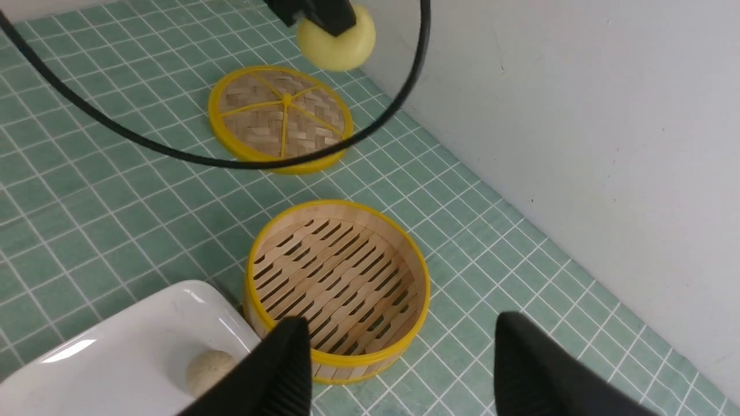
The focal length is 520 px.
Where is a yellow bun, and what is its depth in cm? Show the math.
Location: (337, 54)
Endpoints: (301, 50), (375, 32)
Apparent span = √((375 − 301)² + (50 − 32)²) = 76 px
Actual span ≈ 5.8 cm
Distance from the camera = focal length × actual span / apparent span = 520 × 5.8 / 76 = 39.7 cm
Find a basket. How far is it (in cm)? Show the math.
Location: (337, 273)
Endpoints: (263, 228), (409, 344)
Apparent span = √((409 − 263)² + (344 − 228)²) = 186 px
Actual span ≈ 22.2 cm
Distance from the camera = focal length × actual span / apparent span = 520 × 22.2 / 186 = 62.1 cm
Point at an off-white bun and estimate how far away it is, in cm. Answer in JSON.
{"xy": [214, 363], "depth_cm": 54.4}
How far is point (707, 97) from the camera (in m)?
0.61
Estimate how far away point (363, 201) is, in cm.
80.8
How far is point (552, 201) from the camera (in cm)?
83.5
